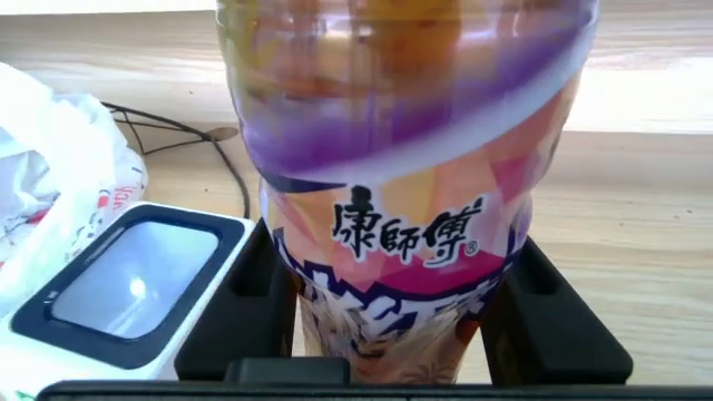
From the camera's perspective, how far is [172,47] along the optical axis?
0.444 metres

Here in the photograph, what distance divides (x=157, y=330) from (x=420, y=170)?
15.5 cm

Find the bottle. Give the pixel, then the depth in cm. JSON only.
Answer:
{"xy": [407, 167], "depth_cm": 6.0}

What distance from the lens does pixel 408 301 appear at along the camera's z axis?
0.246 feet

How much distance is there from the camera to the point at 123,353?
0.153 metres

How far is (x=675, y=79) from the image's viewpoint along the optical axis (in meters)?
0.367

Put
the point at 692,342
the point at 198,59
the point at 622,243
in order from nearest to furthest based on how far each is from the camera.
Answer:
the point at 692,342 → the point at 622,243 → the point at 198,59

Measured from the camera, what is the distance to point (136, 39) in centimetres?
44.0

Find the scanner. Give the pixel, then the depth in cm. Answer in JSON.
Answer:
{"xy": [127, 283], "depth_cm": 18.6}

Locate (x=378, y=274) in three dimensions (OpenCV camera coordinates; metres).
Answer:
(0.004, 0.014, 0.071)

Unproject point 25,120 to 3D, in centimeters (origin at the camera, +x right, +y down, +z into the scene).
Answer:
(-29.5, -7.2, 32.3)

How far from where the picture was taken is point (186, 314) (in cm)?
16.6

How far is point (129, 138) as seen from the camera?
47.8cm

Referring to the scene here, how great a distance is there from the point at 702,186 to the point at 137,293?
46.3 cm

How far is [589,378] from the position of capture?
64mm

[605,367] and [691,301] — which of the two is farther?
[691,301]

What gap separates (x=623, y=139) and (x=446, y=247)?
44.4cm

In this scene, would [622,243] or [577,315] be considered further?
[622,243]
